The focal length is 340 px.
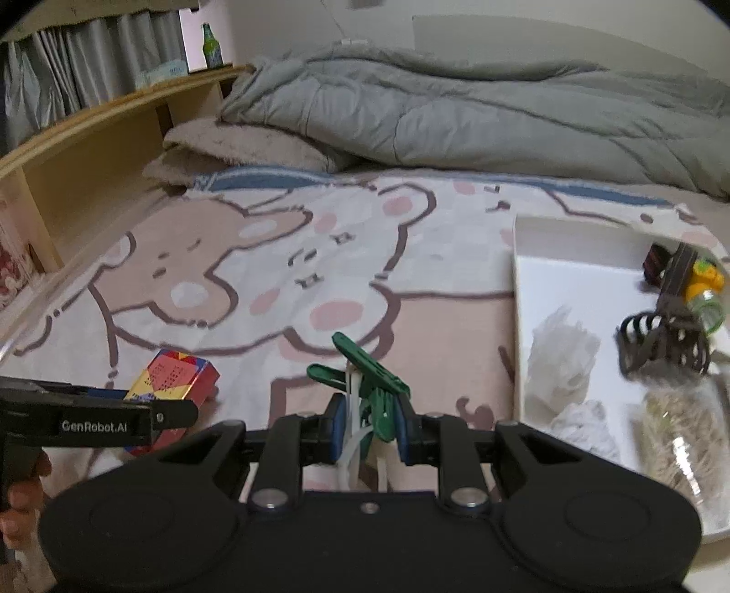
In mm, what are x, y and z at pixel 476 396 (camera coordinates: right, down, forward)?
(72, 55, 223)

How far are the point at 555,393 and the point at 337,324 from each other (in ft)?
0.622

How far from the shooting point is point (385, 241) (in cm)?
41.0

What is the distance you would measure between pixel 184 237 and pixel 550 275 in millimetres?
539

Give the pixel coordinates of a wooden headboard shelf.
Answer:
(91, 151)

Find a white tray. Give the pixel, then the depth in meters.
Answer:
[575,274], 0.309 meters

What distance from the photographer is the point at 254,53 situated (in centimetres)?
100.1

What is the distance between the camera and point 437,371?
0.244m

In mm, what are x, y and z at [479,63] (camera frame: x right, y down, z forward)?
(296, -700, 711)

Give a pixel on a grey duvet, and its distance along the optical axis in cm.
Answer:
(456, 119), 59.6 cm

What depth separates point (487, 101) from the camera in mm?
599

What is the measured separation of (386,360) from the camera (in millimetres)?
260

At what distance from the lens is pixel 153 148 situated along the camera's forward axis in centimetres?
88.5

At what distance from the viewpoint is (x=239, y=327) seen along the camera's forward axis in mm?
321

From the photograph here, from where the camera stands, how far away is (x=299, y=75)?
61.7cm

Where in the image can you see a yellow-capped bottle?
[705, 292]

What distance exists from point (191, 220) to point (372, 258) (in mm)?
377

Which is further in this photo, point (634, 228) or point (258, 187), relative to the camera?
point (258, 187)

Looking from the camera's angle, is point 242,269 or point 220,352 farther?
point 242,269

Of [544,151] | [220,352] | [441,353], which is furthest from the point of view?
[544,151]

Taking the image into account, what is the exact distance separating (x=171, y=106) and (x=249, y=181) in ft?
2.358
